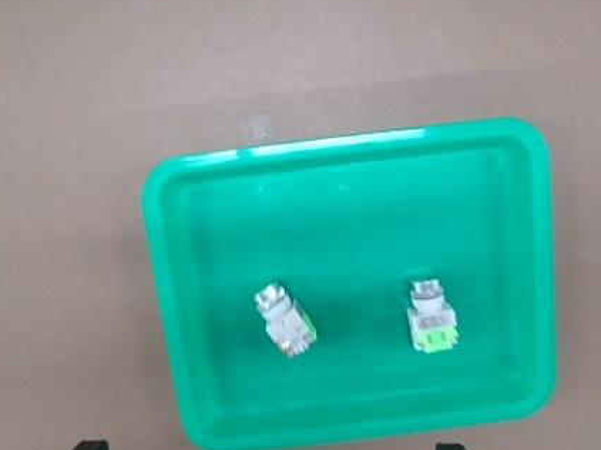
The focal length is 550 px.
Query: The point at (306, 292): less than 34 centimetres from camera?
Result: no
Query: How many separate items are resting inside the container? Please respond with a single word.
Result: Two
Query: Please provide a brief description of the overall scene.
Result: A shallow green tray with rounded corners rests on a plain brownish surface. Inside it lie small components with white bodies, shiny metallic ends and bright green parts. Small dark shapes are visible along the bottom edge of the image.
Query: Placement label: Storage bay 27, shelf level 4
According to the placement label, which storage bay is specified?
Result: The label specifies storage bay 27.
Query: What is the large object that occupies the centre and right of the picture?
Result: A green rectangular tray
